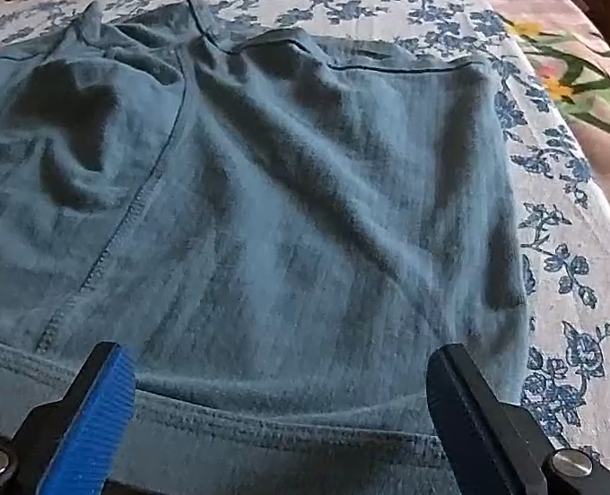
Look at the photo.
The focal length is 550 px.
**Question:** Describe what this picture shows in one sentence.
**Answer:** A blue-green garment lies spread out on a white cloth with a blue floral pattern, with two gripper fingers at the bottom of the view.

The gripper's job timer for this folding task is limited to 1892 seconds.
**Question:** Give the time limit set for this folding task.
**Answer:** 1892 seconds

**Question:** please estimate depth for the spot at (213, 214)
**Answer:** Roughly 12.5 centimetres

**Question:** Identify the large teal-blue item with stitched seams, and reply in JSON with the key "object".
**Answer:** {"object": "garment"}

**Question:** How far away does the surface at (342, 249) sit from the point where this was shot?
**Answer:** Roughly 11.8 centimetres

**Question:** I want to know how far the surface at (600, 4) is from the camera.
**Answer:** Roughly 170.7 centimetres

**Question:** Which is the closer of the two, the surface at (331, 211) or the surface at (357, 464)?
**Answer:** The surface at (357, 464)

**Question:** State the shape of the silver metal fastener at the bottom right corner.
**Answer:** Round

